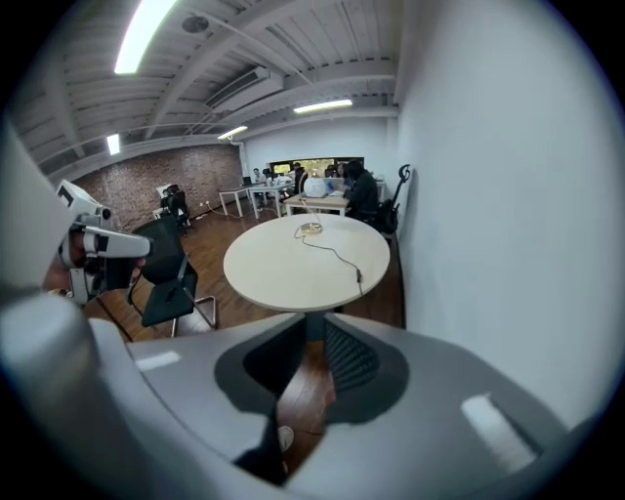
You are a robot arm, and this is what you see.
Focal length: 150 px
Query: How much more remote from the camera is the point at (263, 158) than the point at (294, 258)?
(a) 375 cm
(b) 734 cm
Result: a
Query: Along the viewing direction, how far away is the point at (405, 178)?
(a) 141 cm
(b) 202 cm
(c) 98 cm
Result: a
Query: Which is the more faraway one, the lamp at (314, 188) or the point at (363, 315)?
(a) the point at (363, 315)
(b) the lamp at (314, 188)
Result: a
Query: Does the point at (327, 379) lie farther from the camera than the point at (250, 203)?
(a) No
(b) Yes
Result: a
